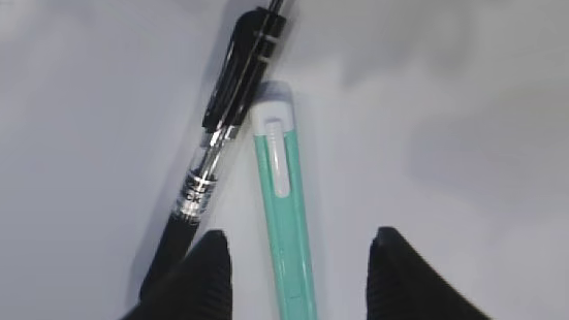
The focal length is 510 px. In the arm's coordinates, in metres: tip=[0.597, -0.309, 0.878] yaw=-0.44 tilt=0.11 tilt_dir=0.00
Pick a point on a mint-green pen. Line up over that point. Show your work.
Mint-green pen: pixel (272, 113)
Where the gripper would land: (275, 138)
Error right in the picture ≈ -0.001 m
Error up in the picture ≈ 0.009 m
Picture right, in the arm's axes = (cos(yaw), sin(yaw)) = (cos(-0.44), sin(-0.44)) = (0.905, -0.426)
Picture up, in the arm's axes = (-sin(yaw), cos(yaw)) = (0.426, 0.905)
Move = error right * picture right + error up * picture up = -0.001 * (0.905, -0.426) + 0.009 * (0.426, 0.905) = (0.003, 0.009) m
Target = tip + move = (0.597, -0.309) + (0.003, 0.009) = (0.600, -0.300) m
Length of the move = sqrt(0.003^2 + 0.009^2) = 0.009 m
Already lined up (within 0.02 m)? 0.009 < 0.02, so yes
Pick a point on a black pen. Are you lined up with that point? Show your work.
Black pen: pixel (257, 30)
Where the gripper would land: (275, 138)
Error right in the picture ≈ -0.005 m
Error up in the picture ≈ 0.037 m
Picture right, in the arm's axes = (cos(yaw), sin(yaw)) = (cos(-0.44), sin(-0.44)) = (0.905, -0.426)
Picture up, in the arm's axes = (-sin(yaw), cos(yaw)) = (0.426, 0.905)
Move = error right * picture right + error up * picture up = -0.005 * (0.905, -0.426) + 0.037 * (0.426, 0.905) = (0.011, 0.036) m
Target = tip + move = (0.597, -0.309) + (0.011, 0.036) = (0.608, -0.273) m
Length of the move = sqrt(0.011^2 + 0.036^2) = 0.038 m
Lined up (within 0.02 m)? 0.038 >= 0.02, so no
